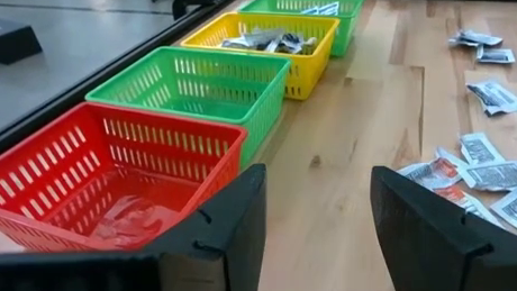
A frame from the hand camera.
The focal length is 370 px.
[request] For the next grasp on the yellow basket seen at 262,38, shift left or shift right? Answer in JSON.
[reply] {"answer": "left"}
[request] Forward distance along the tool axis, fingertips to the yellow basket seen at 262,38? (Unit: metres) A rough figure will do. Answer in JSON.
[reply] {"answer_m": 0.36}
